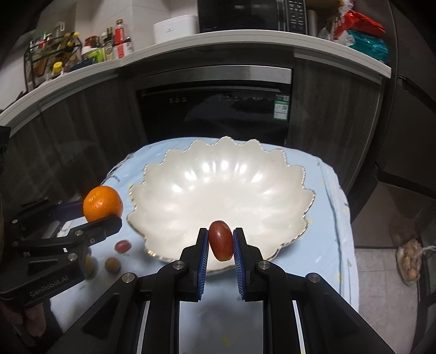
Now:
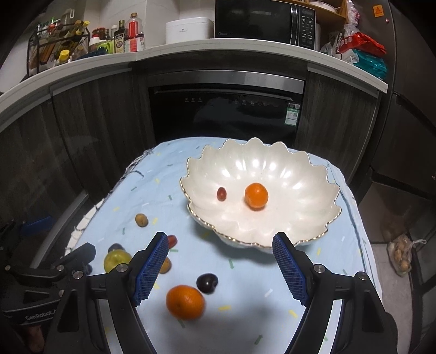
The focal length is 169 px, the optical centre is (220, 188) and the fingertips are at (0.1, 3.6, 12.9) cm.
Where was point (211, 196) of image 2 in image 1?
[170, 201]
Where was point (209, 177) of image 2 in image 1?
[170, 181]
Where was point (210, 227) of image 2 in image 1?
[143, 239]
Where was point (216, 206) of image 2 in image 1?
[171, 213]
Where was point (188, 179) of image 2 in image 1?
[142, 186]
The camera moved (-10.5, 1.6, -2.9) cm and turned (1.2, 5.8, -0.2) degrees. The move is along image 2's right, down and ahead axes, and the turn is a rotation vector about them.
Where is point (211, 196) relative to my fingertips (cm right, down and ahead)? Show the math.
Match in image 1: (170, 201)
Lens distortion: small
With the camera's turn undone = (170, 201) rotated by (-1.2, -5.8, 0.2) degrees = (151, 205)
Shift in x = 151 - 211 = -60 px
Pixels from centre = 151 - 220 = -69 px
Depth = (focal length · move right - pixels from centre · move ahead) / shift = (169 · (-10.5) - (-69) · (-2.9)) / (-60) = (-1774.5 - 200.1) / (-60) = -1974.6 / (-60) = 32.9 cm
Right of the camera ≈ -1.6 cm
Down from the camera ≈ 1.5 cm
Offset = (right, down, depth) - fingertips = (-1.6, 1.5, 32.9) - (0.1, 3.6, 12.9) = (-1.7, -2.1, 20.0) cm
Would closing now pinch that exact spot? no
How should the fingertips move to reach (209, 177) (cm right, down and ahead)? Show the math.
Match in image 1: (170, 181)
Lens distortion: small
With the camera's turn undone = (170, 181) rotated by (-1.2, -5.8, 0.2) degrees = (151, 184)
Shift in x = 151 - 209 = -58 px
Pixels from centre = 151 - 220 = -69 px
Depth = (focal length · move right - pixels from centre · move ahead) / shift = (169 · (-10.5) - (-69) · (-2.9)) / (-58) = (-1774.5 - 200.1) / (-58) = -1974.6 / (-58) = 34.0 cm
Right of the camera = (x - centre x) · depth / focal length = (209 - 220) · 34.0 / 169 = -2.2 cm
Down from the camera = (y - centre y) · depth / focal length = (177 - 188) · 34.0 / 169 = -2.2 cm
Offset = (right, down, depth) - fingertips = (-2.2, -2.2, 34.0) - (0.1, 3.6, 12.9) = (-2.3, -5.8, 21.1) cm
Would closing now pinch that exact spot? no
